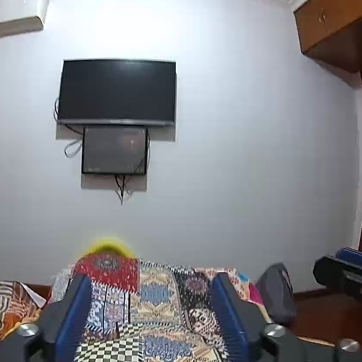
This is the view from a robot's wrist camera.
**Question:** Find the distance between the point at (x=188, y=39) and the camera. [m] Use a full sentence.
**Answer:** The point at (x=188, y=39) lies at roughly 1.67 m from the camera.

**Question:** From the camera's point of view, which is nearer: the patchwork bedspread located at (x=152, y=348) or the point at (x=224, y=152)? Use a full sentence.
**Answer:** Looking at the patchwork bedspread located at (x=152, y=348) and the point at (x=224, y=152), what sits nearer the lens is the patchwork bedspread located at (x=152, y=348).

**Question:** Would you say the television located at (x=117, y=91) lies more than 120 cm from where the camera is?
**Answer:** yes

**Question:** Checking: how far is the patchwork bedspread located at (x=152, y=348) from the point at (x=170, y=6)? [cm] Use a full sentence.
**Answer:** The vector from the patchwork bedspread located at (x=152, y=348) to the point at (x=170, y=6) has a length of 201 cm.

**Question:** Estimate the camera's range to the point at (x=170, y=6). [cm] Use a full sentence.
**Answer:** The estimated depth of the point at (x=170, y=6) from the camera is 164 cm.

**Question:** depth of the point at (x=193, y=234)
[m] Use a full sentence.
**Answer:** The point at (x=193, y=234) sits 1.70 m from the camera.

